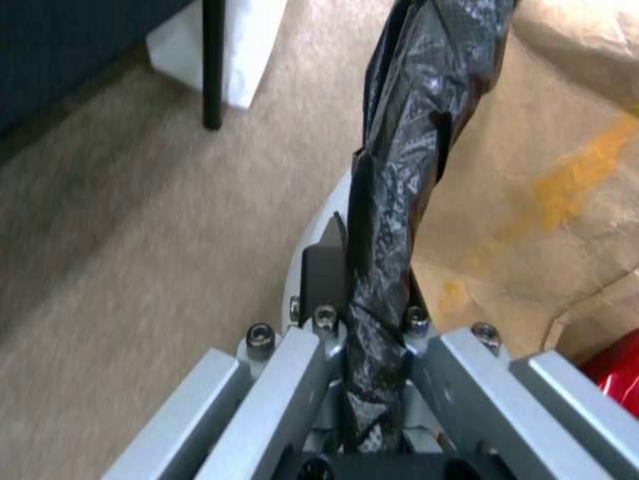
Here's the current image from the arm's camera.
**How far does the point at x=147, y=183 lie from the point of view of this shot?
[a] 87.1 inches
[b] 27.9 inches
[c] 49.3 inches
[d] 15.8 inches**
[d]

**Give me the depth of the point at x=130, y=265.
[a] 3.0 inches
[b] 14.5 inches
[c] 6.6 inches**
[b]

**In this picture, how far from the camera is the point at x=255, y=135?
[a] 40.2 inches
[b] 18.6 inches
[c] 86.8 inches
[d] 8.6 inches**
[b]

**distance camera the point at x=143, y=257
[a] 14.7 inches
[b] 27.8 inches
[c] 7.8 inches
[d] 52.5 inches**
[a]

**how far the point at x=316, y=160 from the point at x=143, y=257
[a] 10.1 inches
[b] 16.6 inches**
[a]

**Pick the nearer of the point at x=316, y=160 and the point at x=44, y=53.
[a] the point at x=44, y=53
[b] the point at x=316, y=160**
[a]

